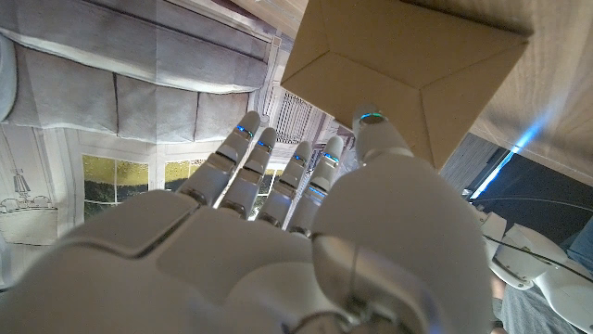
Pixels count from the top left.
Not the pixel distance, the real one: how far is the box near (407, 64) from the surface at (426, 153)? ~5.8 cm
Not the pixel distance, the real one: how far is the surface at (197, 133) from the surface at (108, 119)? ~20.9 cm
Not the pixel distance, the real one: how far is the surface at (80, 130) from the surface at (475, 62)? ~75.5 cm
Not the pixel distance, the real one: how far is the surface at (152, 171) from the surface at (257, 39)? ~47.5 cm
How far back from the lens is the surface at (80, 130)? I'd estimate 51.6 cm.
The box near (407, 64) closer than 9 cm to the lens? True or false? false
